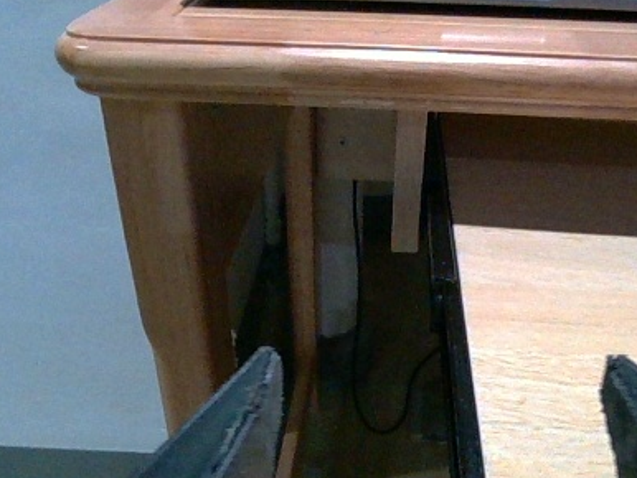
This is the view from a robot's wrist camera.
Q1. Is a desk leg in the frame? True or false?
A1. True.

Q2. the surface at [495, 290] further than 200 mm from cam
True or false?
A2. True.

